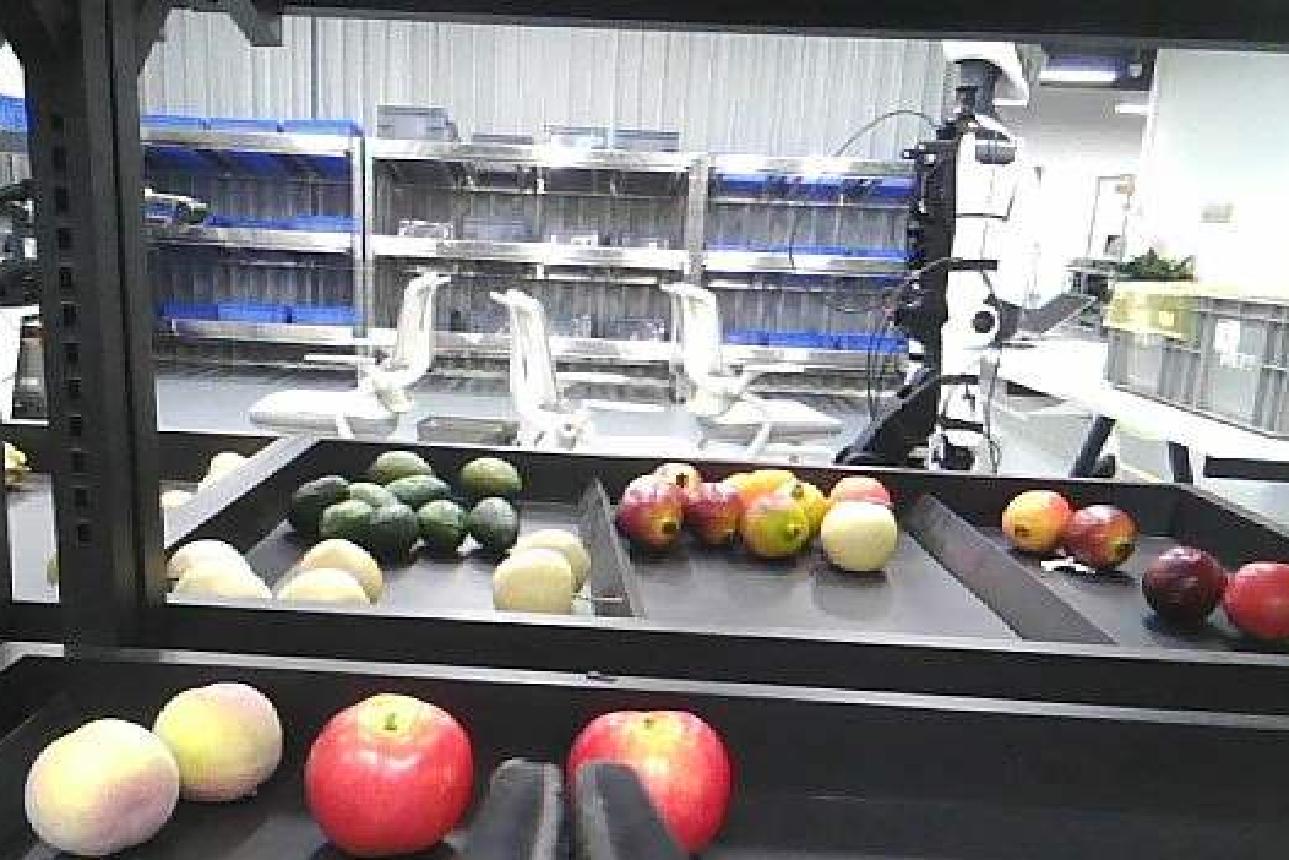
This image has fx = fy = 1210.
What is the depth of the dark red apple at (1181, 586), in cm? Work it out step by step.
Real size ≈ 7.4 cm
Opposite edges: (1156, 612), (1212, 557)
Size in the image = √((1212 - 1156)² + (612 - 557)²) = 78 px
Distance from the camera = focal length · real size / size in the image = 1210 · 7.4 / 78 = 114.8 cm
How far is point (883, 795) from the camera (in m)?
0.825
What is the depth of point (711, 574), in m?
1.317
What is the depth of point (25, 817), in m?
0.743
